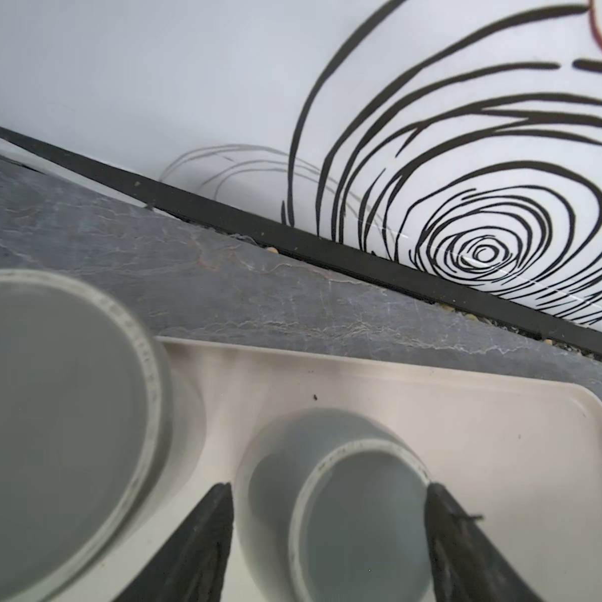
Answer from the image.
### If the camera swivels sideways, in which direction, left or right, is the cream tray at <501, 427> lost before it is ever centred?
left

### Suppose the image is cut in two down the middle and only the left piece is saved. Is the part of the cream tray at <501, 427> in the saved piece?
no

